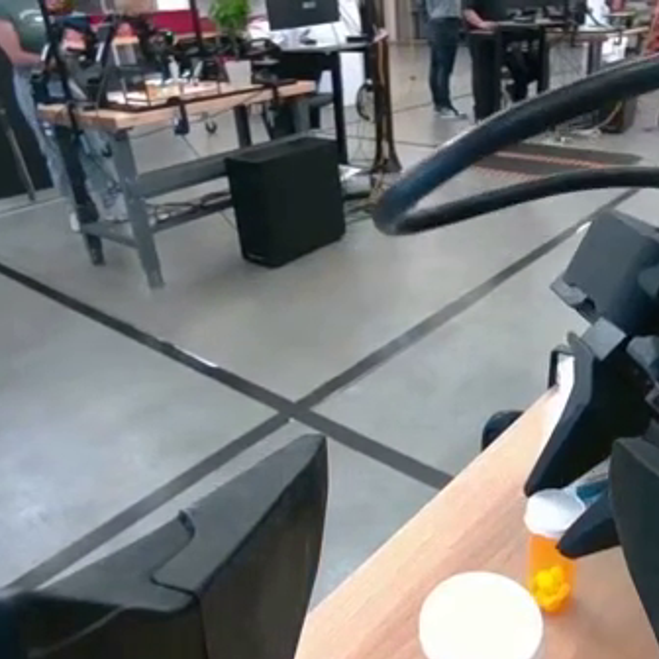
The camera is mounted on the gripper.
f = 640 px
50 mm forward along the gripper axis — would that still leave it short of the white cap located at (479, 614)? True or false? True.
